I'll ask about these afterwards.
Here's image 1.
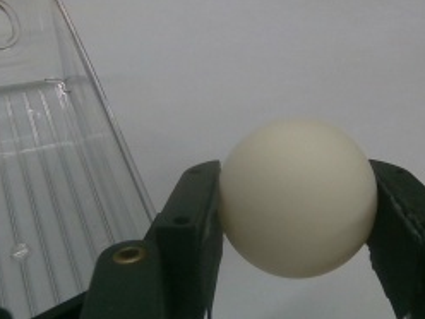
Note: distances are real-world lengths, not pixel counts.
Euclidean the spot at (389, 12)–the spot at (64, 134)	38.6 centimeters.
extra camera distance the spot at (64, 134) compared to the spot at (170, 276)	16.5 centimeters.
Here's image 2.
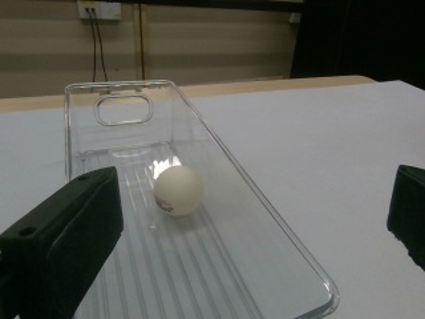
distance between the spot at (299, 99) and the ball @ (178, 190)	33.7 centimeters.
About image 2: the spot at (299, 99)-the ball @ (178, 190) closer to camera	The ball @ (178, 190).
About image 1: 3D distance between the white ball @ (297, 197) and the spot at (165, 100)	21.8 centimeters.
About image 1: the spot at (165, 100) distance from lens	27.4 centimeters.
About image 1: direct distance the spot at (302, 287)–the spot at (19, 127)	19.2 centimeters.
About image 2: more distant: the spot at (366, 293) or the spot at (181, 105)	The spot at (181, 105).
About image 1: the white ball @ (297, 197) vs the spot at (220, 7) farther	The spot at (220, 7).
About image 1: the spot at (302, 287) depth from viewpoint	19.5 centimeters.
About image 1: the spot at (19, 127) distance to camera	24.0 centimeters.
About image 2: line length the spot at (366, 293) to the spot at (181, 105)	21.6 centimeters.
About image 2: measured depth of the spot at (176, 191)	22.9 centimeters.
